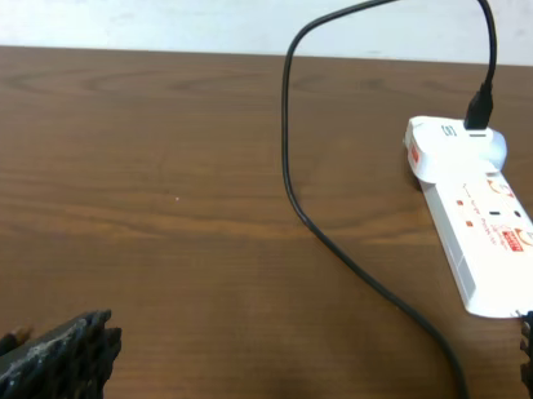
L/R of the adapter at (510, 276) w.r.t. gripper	right
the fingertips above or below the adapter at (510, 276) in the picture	below
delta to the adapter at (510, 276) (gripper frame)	right 4.5 inches / down 2.7 inches / forward 5.0 inches
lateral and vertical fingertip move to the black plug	right 4.9 inches / up 0.3 inches
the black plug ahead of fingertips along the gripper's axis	9.2 inches
